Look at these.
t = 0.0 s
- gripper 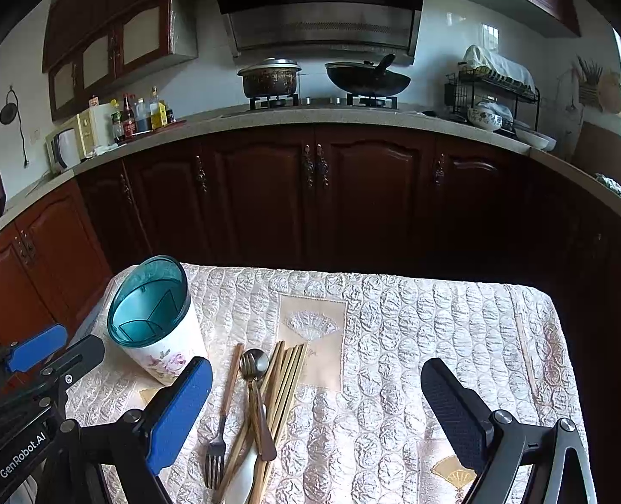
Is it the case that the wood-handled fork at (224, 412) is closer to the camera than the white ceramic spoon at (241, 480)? no
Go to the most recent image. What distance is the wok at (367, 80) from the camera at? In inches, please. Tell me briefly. I'd say 32.1 inches.
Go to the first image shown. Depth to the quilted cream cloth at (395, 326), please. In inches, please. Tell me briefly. Estimated at 13.9 inches.
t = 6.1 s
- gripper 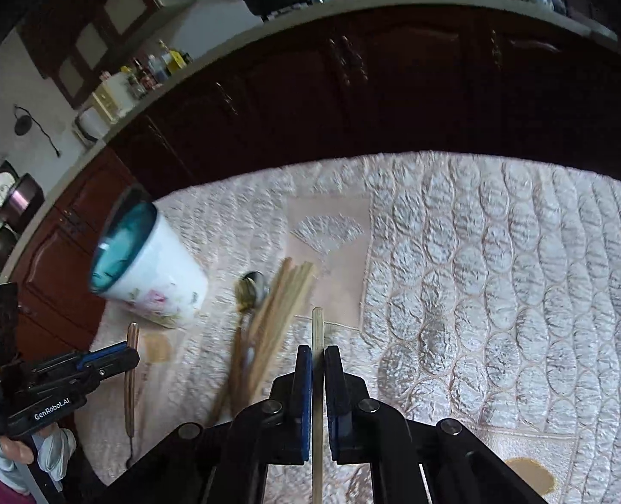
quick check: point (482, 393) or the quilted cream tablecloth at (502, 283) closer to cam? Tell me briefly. That's point (482, 393).
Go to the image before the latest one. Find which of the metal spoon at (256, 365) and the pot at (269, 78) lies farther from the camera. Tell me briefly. The pot, by depth.
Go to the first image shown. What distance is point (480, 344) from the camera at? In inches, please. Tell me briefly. 12.4 inches from the camera.
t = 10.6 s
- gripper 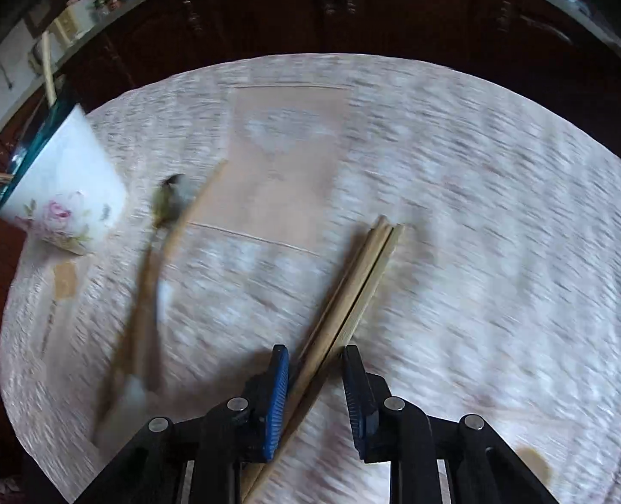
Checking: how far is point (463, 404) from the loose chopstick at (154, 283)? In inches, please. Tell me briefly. approx 7.7 inches
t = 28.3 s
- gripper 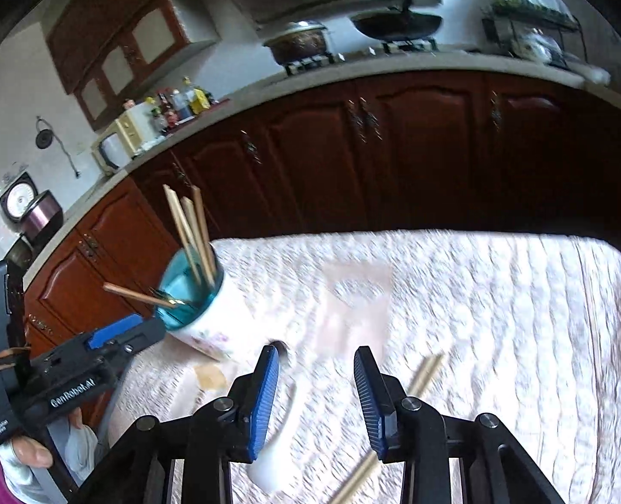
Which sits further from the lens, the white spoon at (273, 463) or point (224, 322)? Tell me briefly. That would be point (224, 322).
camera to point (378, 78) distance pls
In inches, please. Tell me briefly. That's 25.4 inches.
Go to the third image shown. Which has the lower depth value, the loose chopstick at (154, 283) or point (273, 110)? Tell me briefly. The loose chopstick at (154, 283) sits closer.
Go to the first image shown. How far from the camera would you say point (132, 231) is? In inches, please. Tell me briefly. Looks like 42.0 inches.
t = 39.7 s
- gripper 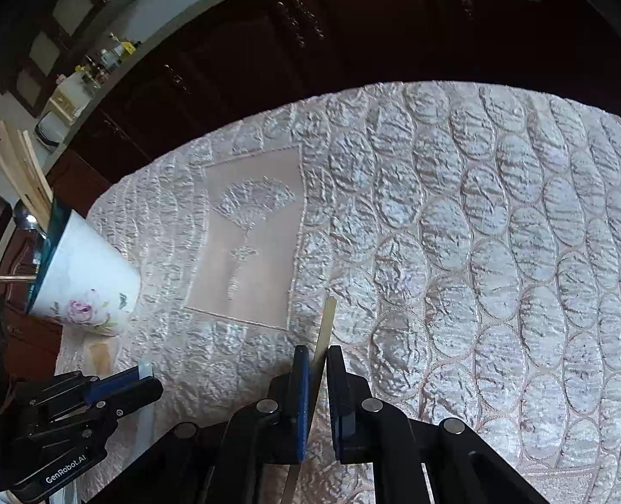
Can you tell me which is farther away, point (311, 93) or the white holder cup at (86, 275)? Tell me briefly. Point (311, 93), I'd say.
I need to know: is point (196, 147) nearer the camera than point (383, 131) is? no
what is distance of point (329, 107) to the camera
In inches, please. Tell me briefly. The camera is 6.8 inches from point (329, 107).
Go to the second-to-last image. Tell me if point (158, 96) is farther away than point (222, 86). no
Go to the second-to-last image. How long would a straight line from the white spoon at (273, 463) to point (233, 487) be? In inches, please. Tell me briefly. Looks like 2.5 inches.
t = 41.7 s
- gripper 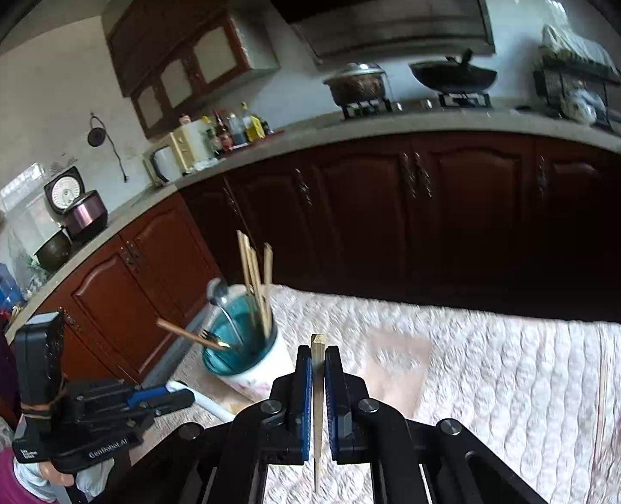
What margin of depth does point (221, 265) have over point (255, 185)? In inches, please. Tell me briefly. Roughly 18.5 inches farther from the camera.
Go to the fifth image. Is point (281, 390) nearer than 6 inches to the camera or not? yes
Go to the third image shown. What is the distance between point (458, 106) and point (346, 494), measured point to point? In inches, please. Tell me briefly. My estimate is 9.6 inches.
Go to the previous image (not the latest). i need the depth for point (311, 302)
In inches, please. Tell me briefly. 6.1 inches.
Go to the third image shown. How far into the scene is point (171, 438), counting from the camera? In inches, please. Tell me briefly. It's roughly 2.2 inches from the lens.
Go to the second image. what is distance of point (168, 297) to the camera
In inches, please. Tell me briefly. 10.0 inches or so.
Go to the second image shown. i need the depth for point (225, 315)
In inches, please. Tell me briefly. Depth: 10.6 inches.
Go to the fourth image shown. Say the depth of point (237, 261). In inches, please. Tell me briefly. I'd say 18.1 inches.
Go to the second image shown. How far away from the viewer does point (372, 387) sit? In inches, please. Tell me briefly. Estimated at 6.8 inches.
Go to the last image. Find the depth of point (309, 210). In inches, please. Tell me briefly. The depth is 41.5 inches.
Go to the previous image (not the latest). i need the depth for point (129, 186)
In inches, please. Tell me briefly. Roughly 11.3 inches from the viewpoint.
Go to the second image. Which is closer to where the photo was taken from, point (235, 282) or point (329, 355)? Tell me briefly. The nearer one is point (329, 355).
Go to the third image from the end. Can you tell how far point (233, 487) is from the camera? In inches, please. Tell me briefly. Looks like 8.0 inches.
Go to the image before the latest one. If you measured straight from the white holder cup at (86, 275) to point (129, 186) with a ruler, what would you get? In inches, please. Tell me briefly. Roughly 6.2 inches in a straight line.
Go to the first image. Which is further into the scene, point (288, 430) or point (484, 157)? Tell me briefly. It's point (484, 157).
